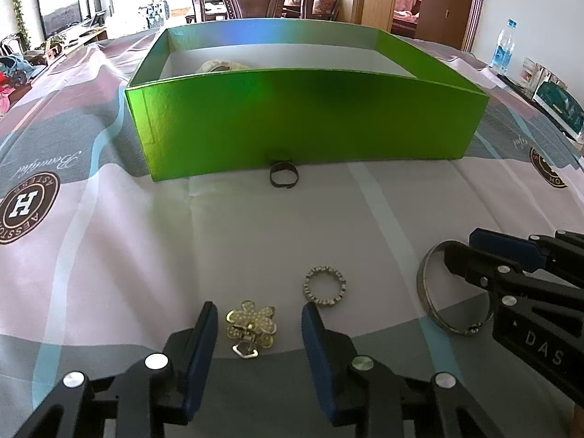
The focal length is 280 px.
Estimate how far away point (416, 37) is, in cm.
227.7
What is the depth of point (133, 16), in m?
3.162
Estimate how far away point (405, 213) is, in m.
0.172
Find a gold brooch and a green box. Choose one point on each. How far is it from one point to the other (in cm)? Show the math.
Gold brooch: at (254, 327), depth ≈ 11.9 cm
Green box: at (392, 102), depth ≈ 16.0 cm
Difference across the image ≈ 15.9 cm
Depth difference = 16.0 − 11.9 = 4.1 cm
Straight-line distance = √(difference across the image² + depth difference²) = √(15.9² + 4.1²) = 16.4 cm
